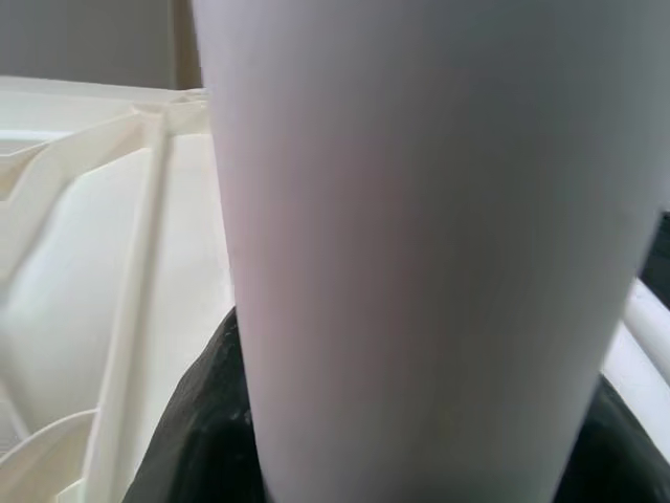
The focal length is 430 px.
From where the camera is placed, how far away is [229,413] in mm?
57

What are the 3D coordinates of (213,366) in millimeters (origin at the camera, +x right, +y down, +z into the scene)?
(-18, 18, 63)

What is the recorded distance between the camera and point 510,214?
47 mm

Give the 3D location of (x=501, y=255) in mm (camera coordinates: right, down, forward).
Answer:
(19, 1, 48)

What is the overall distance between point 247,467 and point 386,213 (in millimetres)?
41

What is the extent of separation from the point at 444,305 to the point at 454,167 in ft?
0.05

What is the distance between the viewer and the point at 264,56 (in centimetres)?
4.5

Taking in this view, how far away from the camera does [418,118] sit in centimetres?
4.3

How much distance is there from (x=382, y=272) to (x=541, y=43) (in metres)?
0.03

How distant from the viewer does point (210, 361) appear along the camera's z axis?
2.50 inches

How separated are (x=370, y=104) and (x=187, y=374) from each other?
0.165ft

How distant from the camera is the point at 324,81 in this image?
0.04m

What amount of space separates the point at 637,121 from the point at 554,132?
0.01m

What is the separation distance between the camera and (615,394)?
0.212ft

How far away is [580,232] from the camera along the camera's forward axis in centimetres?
4.9

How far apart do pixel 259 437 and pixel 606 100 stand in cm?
6.0

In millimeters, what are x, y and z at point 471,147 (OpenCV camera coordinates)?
(14, -10, 44)

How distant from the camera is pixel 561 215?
48mm
